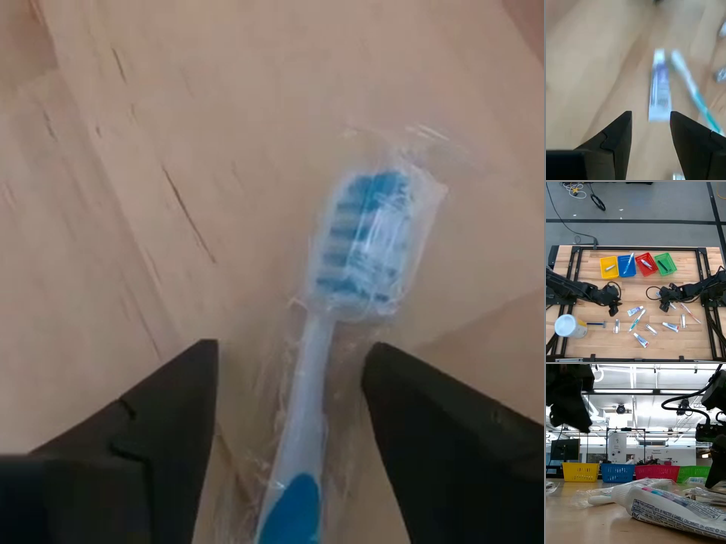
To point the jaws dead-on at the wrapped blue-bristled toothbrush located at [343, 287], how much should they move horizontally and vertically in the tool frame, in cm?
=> right 0.9 centimetres / up 1.4 centimetres
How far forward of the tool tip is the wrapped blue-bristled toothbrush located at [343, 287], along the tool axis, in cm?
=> 0.8 centimetres
